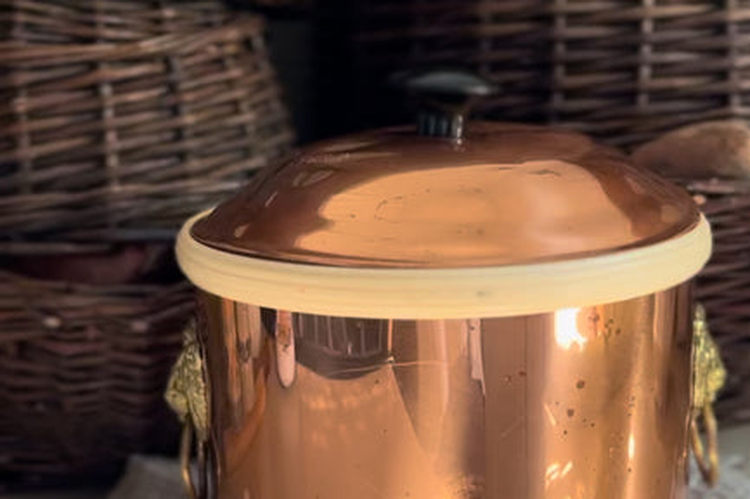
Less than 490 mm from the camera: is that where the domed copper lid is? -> no
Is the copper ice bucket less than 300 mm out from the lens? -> no
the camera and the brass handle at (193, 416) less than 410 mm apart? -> no
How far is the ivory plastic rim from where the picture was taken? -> 750 mm
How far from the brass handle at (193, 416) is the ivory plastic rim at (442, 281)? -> 160 mm
